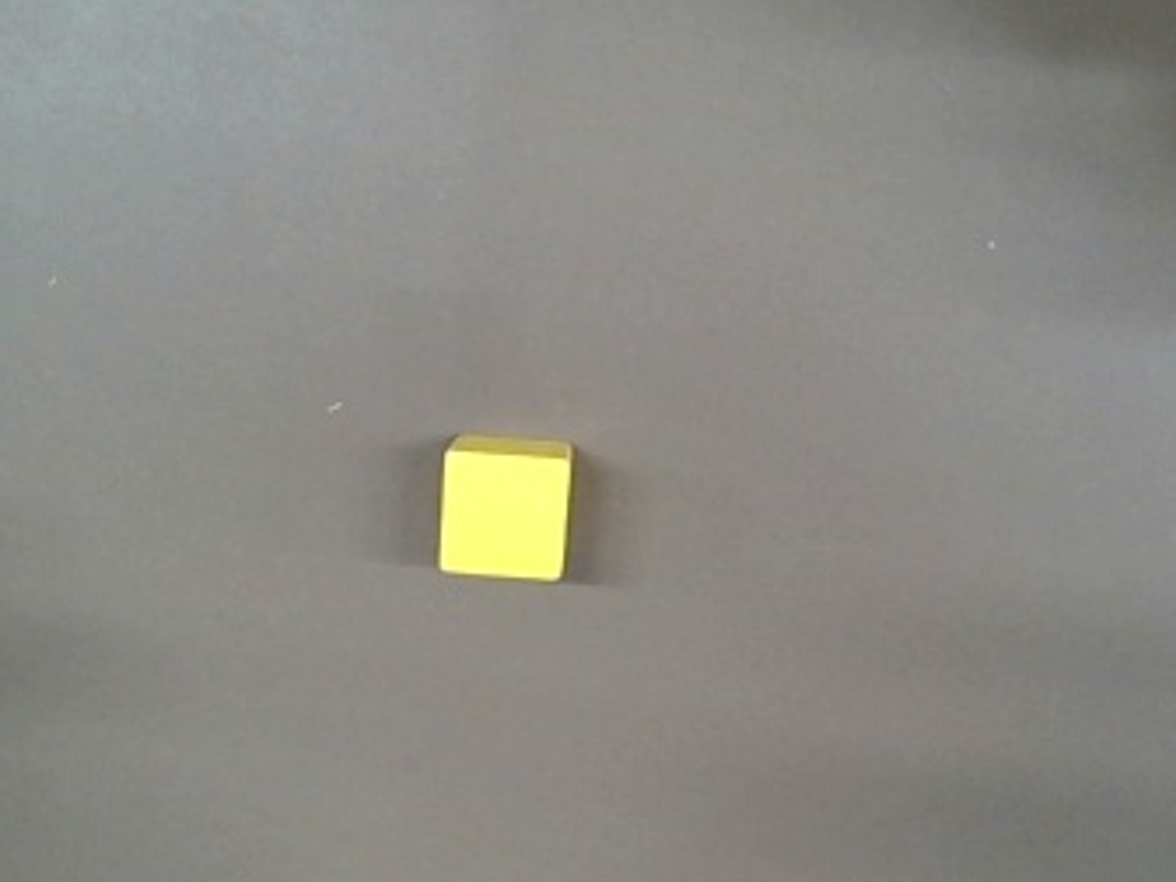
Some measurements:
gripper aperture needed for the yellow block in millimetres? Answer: about 50 millimeters
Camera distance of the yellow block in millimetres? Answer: about 545 millimeters
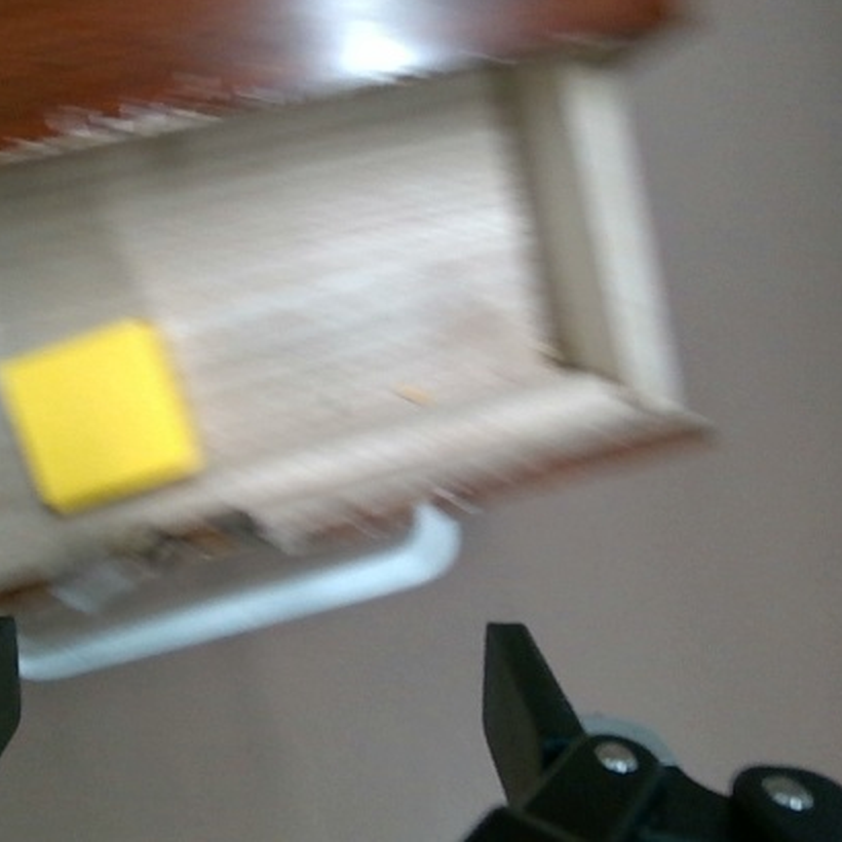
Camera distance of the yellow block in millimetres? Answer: about 252 millimeters
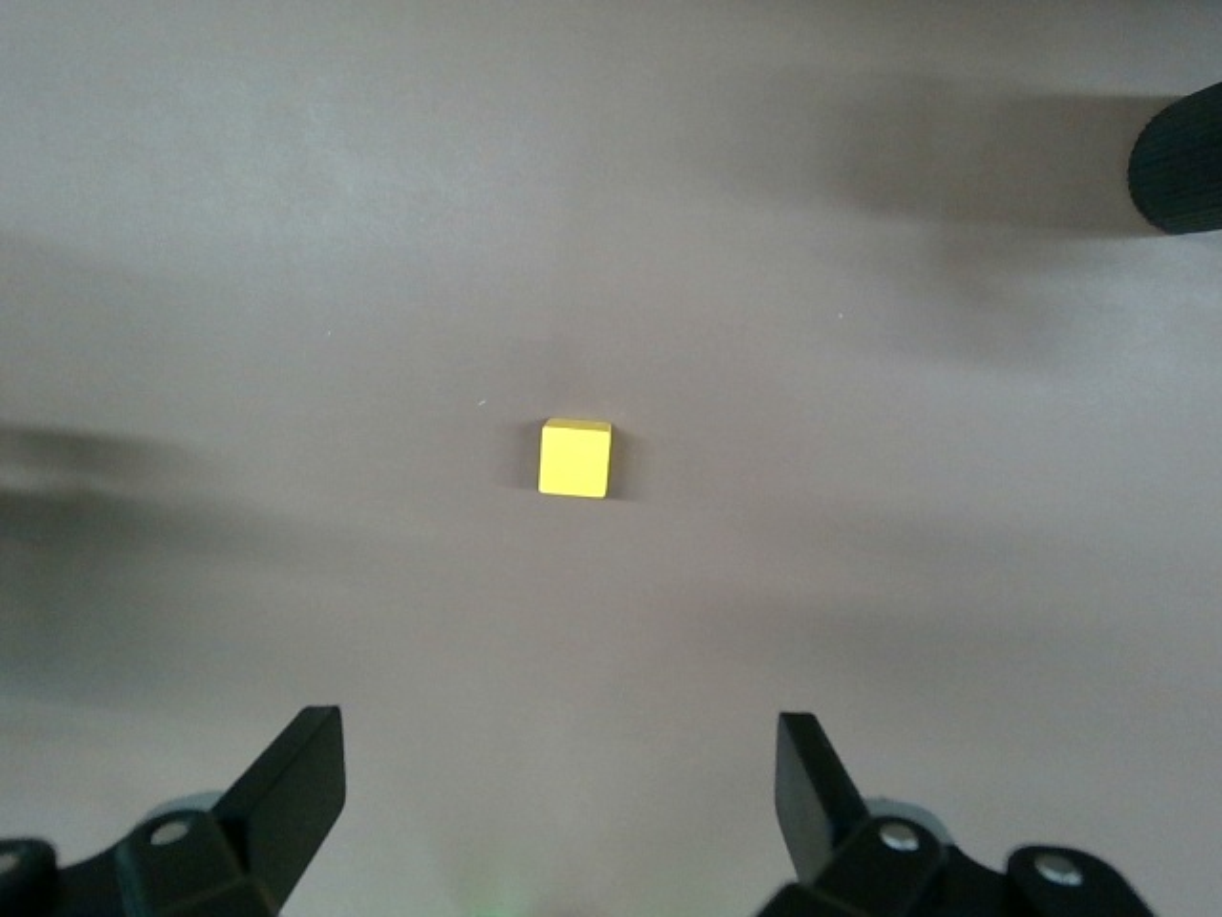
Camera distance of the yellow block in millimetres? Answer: about 543 millimeters
